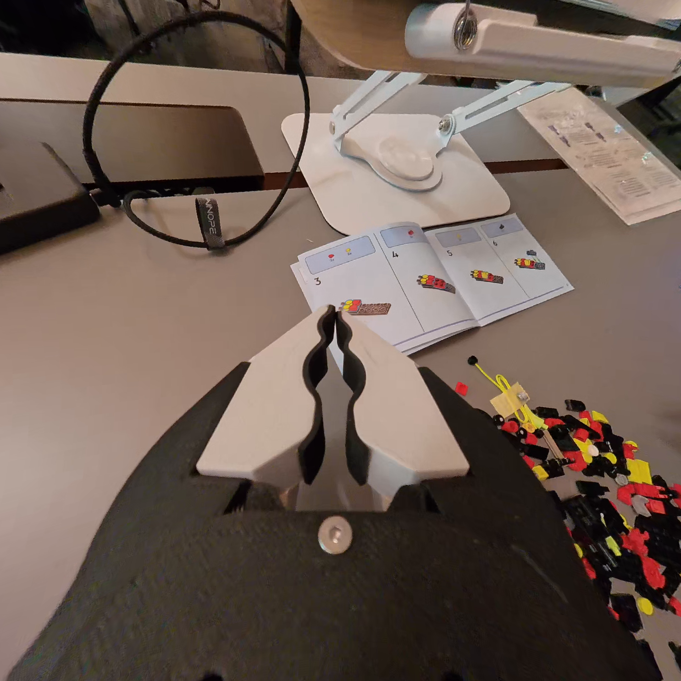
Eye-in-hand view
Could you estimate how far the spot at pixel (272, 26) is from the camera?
Roughly 174.2cm

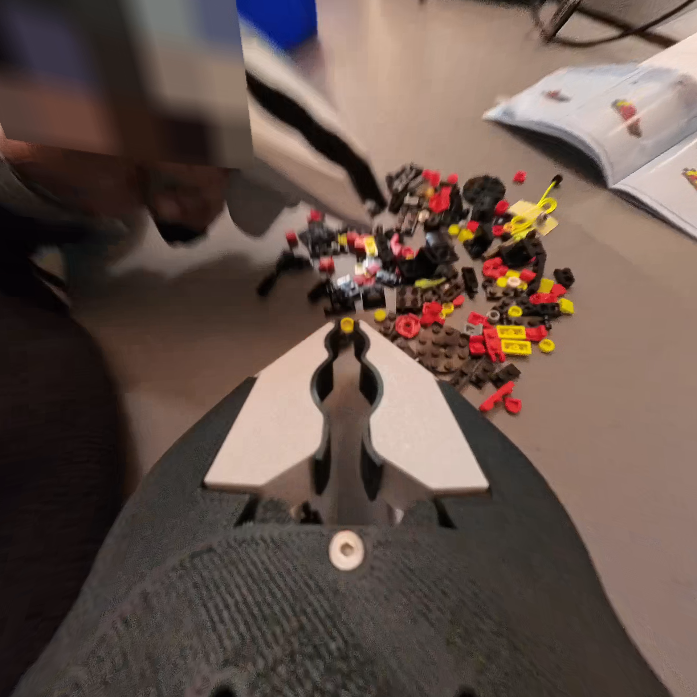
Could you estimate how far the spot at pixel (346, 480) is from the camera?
Roughly 16.2cm

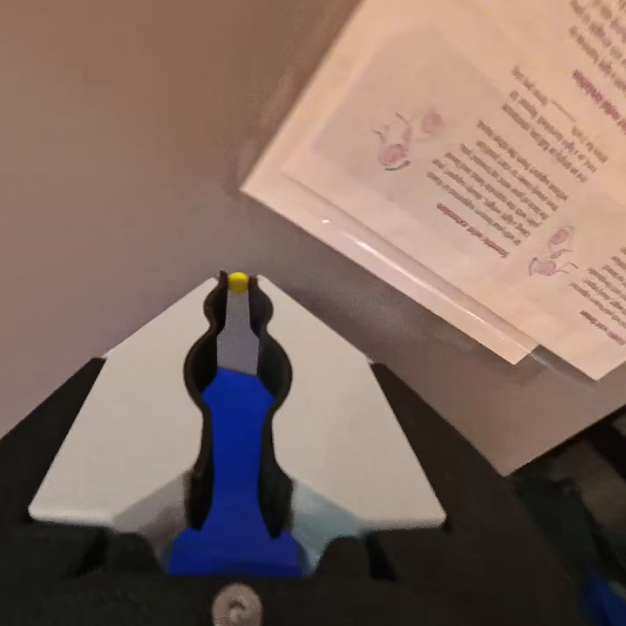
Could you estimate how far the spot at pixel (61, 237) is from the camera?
Roughly 16.3cm

